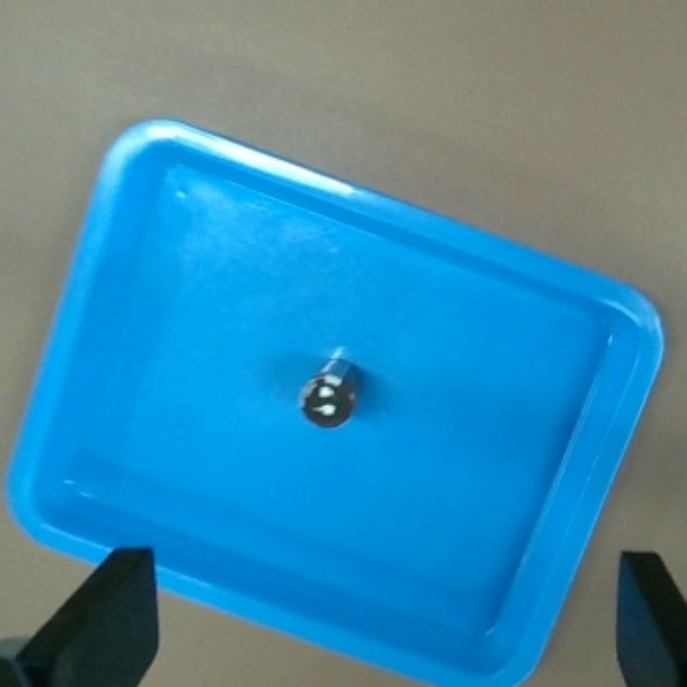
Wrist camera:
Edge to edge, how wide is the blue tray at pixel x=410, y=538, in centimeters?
I'd estimate 33.3 cm.
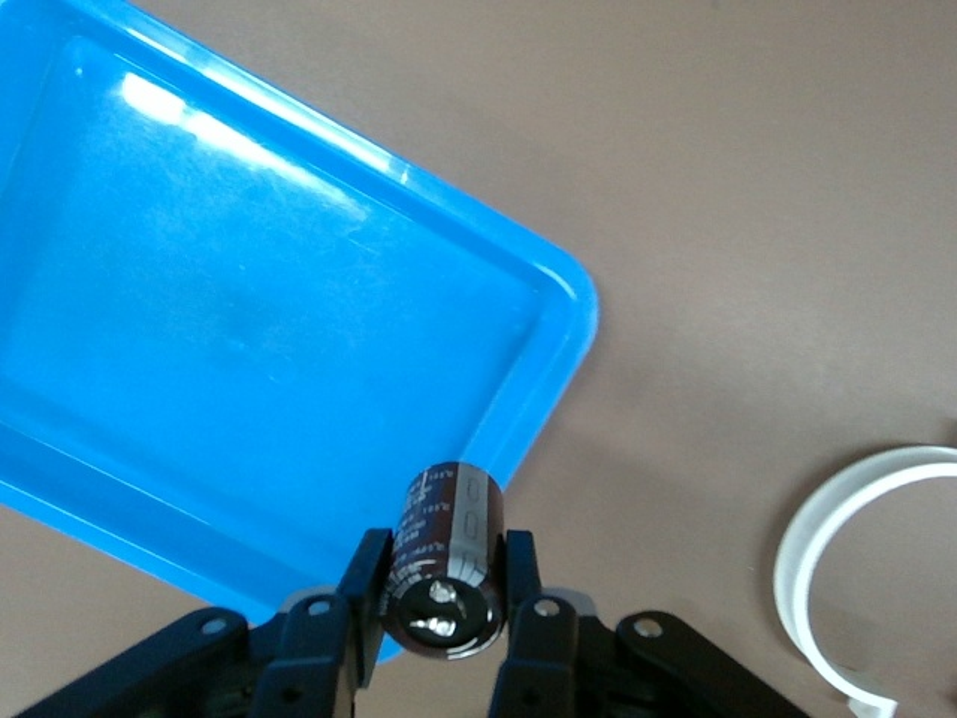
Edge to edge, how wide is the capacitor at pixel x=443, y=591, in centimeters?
I'd estimate 2.4 cm.
